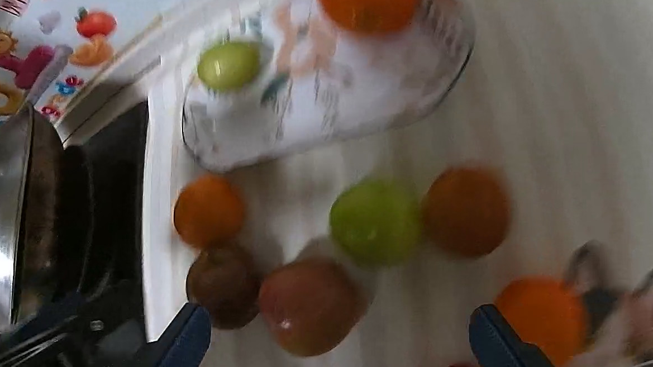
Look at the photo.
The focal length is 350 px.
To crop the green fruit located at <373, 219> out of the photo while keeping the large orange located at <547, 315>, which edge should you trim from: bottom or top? Top.
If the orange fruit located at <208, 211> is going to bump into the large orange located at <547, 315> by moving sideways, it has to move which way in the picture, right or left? Right.
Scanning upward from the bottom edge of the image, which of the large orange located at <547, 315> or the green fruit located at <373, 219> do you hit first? The large orange.
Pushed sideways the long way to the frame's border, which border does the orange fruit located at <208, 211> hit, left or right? Right.
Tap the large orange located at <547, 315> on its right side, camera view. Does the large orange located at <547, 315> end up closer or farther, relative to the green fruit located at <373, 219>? Closer.
